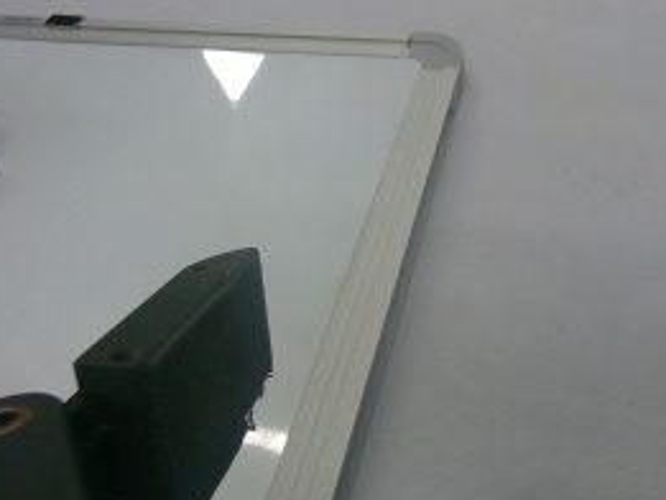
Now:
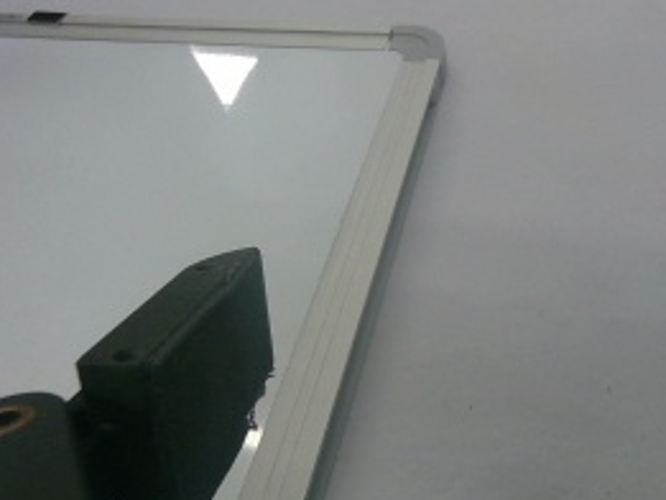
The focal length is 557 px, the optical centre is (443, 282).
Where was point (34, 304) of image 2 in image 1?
[53, 309]
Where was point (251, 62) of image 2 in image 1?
[267, 67]
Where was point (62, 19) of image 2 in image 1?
[79, 22]
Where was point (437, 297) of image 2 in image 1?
[458, 306]
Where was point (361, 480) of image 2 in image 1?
[383, 492]
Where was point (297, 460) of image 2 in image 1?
[320, 471]
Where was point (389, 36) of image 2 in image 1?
[407, 44]
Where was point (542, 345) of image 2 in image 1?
[564, 356]
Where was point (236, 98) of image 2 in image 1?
[253, 103]
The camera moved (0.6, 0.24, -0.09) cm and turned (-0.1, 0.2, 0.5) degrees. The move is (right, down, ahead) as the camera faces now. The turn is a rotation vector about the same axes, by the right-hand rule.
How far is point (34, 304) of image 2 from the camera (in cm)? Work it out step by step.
In image 1: (53, 309)
Lens distortion: small
Without the rotation = (53, 309) rotated by (0.1, -0.2, -0.5) degrees = (50, 312)
Shift in x = 50 - 34 = 16 px
Pixels from centre = 50 - 443 = -393 px
Depth = (focal length * move right - pixels from centre * move ahead) / shift = (557 * 0.6 - (-393) * (-0.09)) / 16 = (334.2 - 35.37) / 16 = 298.83 / 16 = 18.7 cm
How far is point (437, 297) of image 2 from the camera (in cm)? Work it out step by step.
In image 1: (458, 306)
Lens distortion: small
Without the rotation = (458, 306) rotated by (0.1, -0.2, -0.5) degrees = (456, 305)
Shift in x = 456 - 437 = 19 px
Pixels from centre = 456 - 443 = 13 px
Depth = (focal length * move right - pixels from centre * move ahead) / shift = (557 * 0.6 - 13 * (-0.09)) / 19 = (334.2 - (-1.17)) / 19 = 335.37 / 19 = 17.7 cm
